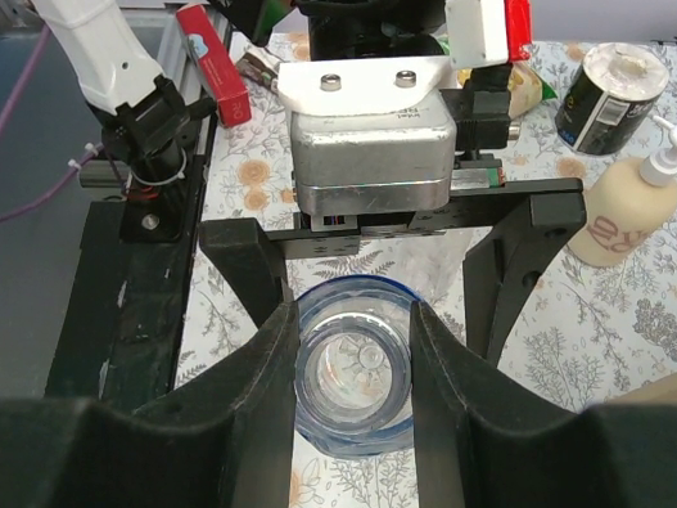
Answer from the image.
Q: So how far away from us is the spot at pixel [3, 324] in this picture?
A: 54.3 centimetres
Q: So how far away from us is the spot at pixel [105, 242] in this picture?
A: 58.7 centimetres
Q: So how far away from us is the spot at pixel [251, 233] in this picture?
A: 18.6 centimetres
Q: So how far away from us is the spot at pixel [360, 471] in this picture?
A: 47.3 centimetres
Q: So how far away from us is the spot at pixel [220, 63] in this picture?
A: 65.3 centimetres
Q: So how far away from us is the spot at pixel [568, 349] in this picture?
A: 52.6 centimetres
